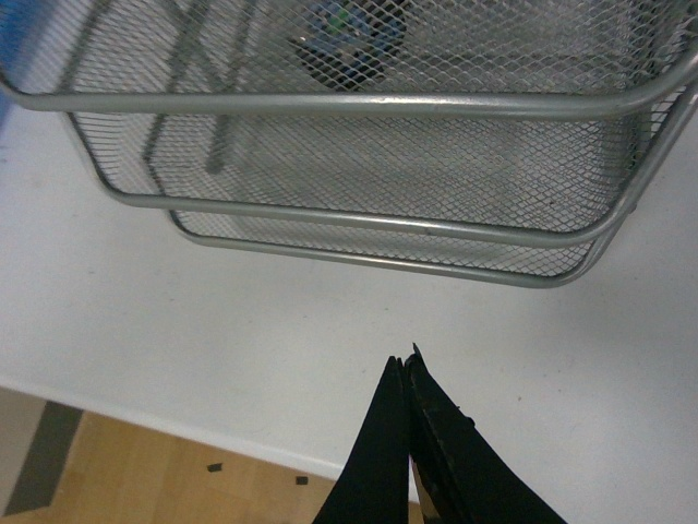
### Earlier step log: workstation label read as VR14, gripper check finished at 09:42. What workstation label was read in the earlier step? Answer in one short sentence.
The workstation label was read as VR14.

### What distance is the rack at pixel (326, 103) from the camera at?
The camera is 13.6 centimetres from the rack at pixel (326, 103).

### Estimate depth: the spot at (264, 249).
Roughly 29.0 centimetres.

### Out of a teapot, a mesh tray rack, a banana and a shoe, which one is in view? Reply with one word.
Rack

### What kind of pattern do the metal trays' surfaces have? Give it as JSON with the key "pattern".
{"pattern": "diamond-shaped wire mesh"}

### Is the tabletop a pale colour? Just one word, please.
Yes

